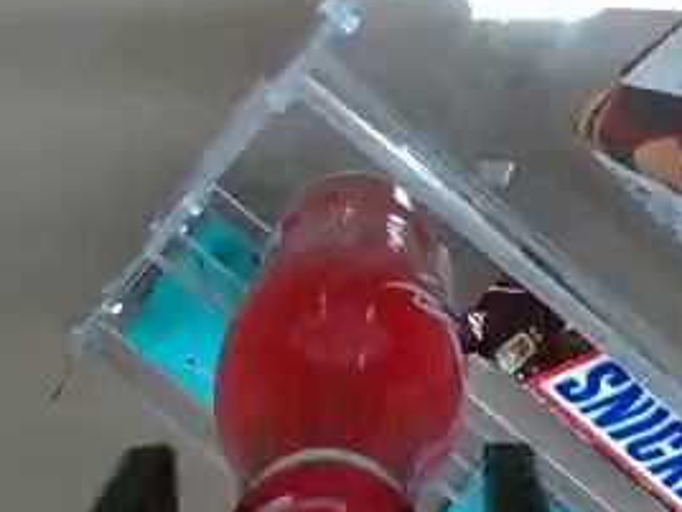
Could you tell me how far apart pixel (171, 480) and the Coca-Cola bottle seen at (337, 385) really are?
(A) 0.032 metres (B) 0.115 metres (C) 0.017 metres (D) 0.060 metres
A
Which of pixel (675, 497) or pixel (449, 215) is the shorter distance from the camera?
(A) pixel (675, 497) (B) pixel (449, 215)
B
Estimate the distance from the camera to pixel (306, 268).
(A) 0.363 metres (B) 0.202 metres
B
Find the distance between the Coca-Cola bottle seen at (337, 385) and the camera.
(A) 0.094 metres (B) 0.168 metres (C) 0.301 metres (D) 0.537 metres
B
